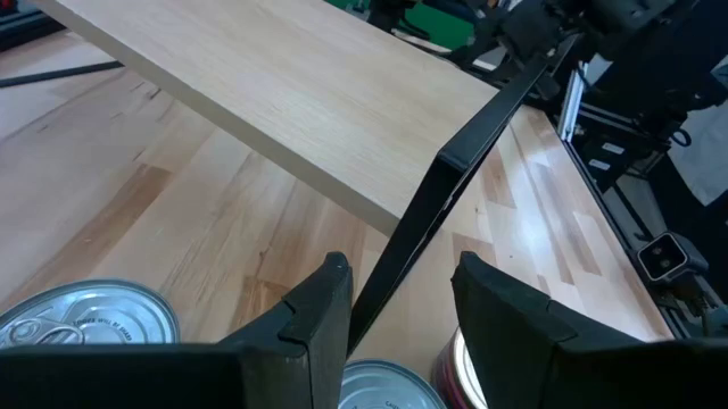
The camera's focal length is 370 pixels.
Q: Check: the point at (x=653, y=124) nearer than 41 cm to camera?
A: No
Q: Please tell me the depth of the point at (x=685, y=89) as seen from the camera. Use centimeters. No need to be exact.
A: In camera coordinates, the point at (x=685, y=89) has a depth of 76 cm.
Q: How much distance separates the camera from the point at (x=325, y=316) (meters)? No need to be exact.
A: The estimated depth of the point at (x=325, y=316) from the camera is 0.07 m.
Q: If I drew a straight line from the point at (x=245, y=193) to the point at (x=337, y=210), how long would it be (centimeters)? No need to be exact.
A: A straight line from the point at (x=245, y=193) to the point at (x=337, y=210) would be 9 cm long.
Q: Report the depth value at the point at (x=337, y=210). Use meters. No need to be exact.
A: The distance between the lens and the point at (x=337, y=210) is 0.35 m.
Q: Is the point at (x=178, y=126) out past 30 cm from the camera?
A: Yes
